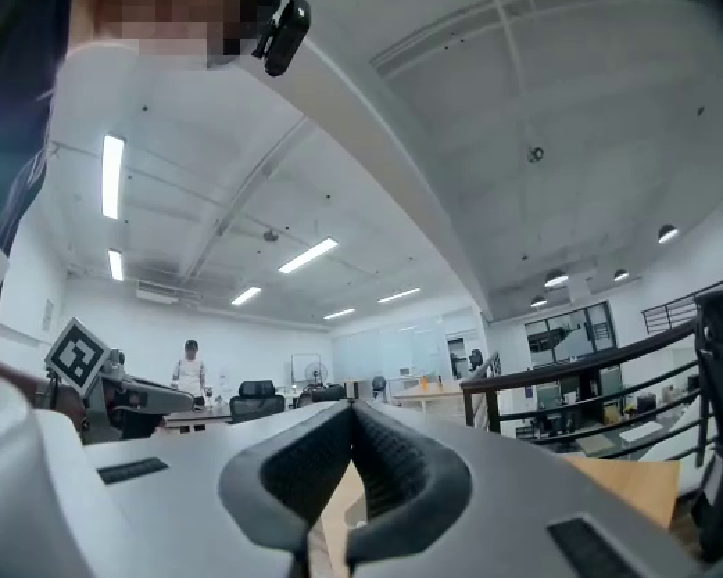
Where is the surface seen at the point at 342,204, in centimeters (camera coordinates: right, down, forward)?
(-30.7, -136.1, 323.5)

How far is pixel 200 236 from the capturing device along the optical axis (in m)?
3.030

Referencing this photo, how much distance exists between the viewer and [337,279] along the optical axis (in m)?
5.837

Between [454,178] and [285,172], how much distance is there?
7.868ft

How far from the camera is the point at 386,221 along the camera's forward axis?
148.06 inches

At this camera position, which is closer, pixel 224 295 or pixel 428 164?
pixel 428 164

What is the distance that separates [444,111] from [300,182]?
2.007 m

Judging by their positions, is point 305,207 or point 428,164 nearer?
point 428,164

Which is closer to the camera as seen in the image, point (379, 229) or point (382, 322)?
point (379, 229)

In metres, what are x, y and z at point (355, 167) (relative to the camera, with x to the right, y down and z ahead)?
(-0.069, -1.639, 2.601)

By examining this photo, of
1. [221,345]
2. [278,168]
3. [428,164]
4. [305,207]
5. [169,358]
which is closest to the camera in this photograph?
[278,168]

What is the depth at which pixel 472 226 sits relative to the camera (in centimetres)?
387.7

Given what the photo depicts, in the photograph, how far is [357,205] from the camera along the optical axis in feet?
10.826

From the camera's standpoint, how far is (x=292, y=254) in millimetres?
4304

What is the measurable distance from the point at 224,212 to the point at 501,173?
4192 mm

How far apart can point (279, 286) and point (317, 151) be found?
13.465 feet

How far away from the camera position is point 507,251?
479.2cm

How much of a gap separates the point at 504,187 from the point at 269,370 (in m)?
6.832

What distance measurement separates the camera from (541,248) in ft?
14.736

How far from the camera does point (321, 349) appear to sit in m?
6.836

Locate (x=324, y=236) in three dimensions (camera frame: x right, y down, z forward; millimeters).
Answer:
(-716, -1015, 3927)

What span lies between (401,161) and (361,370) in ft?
19.172

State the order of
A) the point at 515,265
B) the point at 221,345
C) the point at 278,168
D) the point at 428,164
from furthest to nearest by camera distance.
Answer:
the point at 515,265 → the point at 221,345 → the point at 428,164 → the point at 278,168
